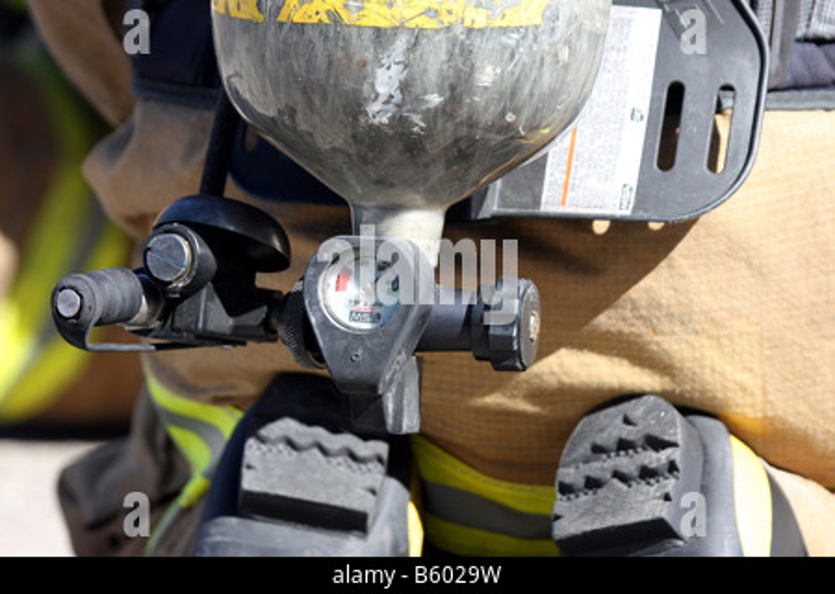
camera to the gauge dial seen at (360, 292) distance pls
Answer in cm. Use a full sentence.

The distance between the lens and the gauge dial seen at (360, 292) is 85.7 centimetres.

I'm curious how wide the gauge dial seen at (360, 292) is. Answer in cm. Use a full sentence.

The true width of the gauge dial seen at (360, 292) is 3.4 centimetres.

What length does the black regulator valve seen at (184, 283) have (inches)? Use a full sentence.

Physically, the black regulator valve seen at (184, 283) is about 4.4 inches in length.

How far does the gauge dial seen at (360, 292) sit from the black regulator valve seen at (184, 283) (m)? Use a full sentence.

The gauge dial seen at (360, 292) lies at a distance from the black regulator valve seen at (184, 283) of about 0.093 metres.

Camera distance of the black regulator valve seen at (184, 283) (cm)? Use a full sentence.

The camera is separated from the black regulator valve seen at (184, 283) by 90.4 centimetres.

